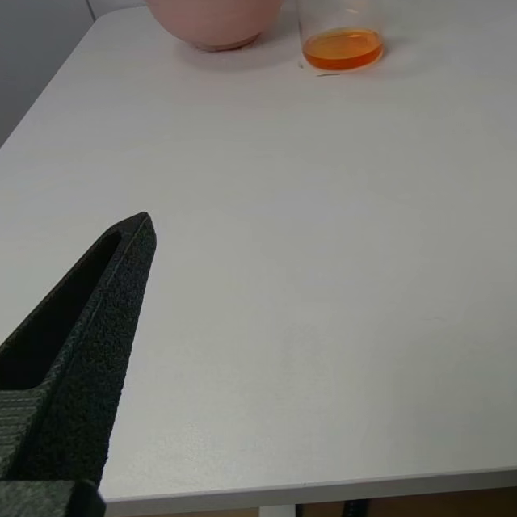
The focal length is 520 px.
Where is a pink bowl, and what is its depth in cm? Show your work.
Position in the image: (217, 14)
Edges: (147, 4), (281, 4)
Apparent size = 281 - 147 = 134 px
True size: about 12.2 cm
Depth = focal length * true size / apparent size = 520 * 12.2 / 134 = 47.3 cm
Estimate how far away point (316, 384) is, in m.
0.24
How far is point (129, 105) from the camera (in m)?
0.45
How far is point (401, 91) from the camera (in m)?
0.42
